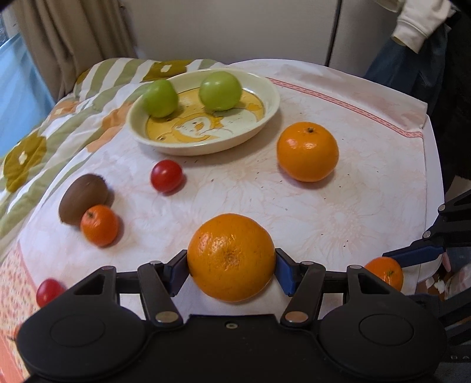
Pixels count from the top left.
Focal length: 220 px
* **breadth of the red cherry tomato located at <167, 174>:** 32 millimeters
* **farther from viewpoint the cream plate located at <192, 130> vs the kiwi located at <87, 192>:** the cream plate
